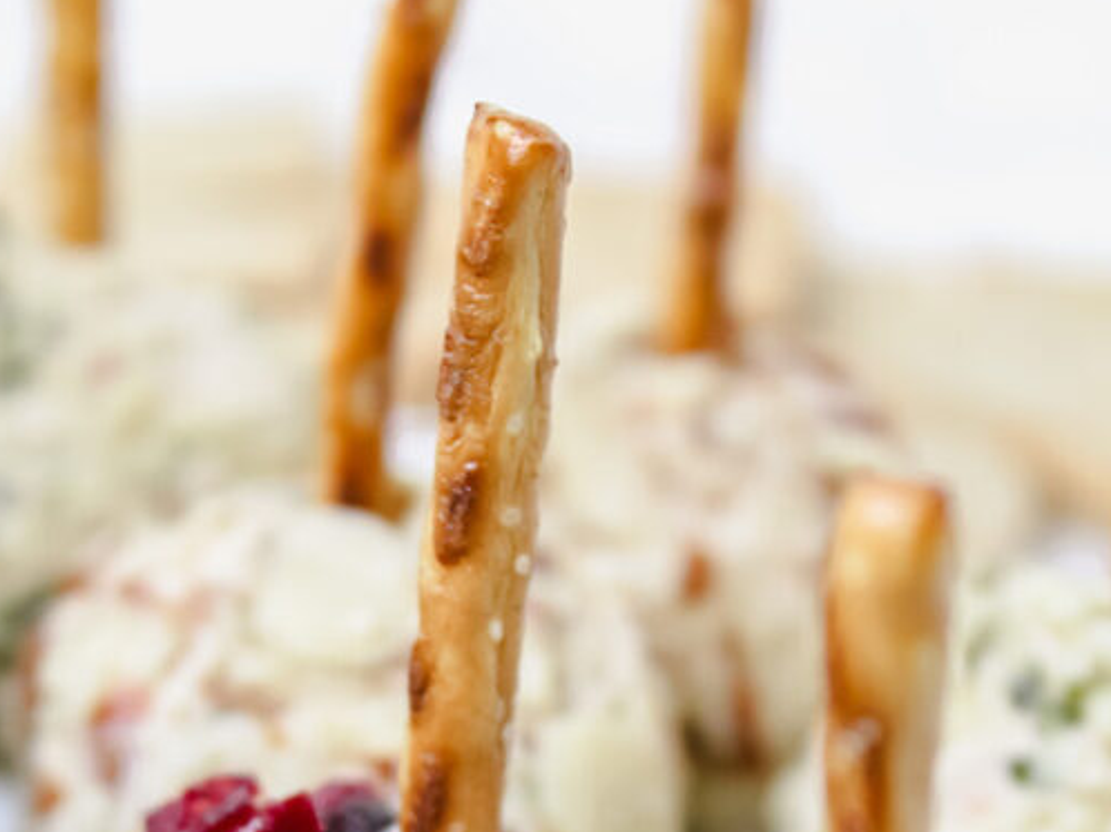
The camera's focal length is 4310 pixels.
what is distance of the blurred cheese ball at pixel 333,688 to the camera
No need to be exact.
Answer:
Around 256mm
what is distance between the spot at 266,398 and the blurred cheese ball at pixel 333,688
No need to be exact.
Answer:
Around 49mm
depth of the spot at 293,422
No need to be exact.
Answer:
Around 301mm
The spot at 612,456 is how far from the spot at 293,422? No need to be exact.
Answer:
Around 24mm
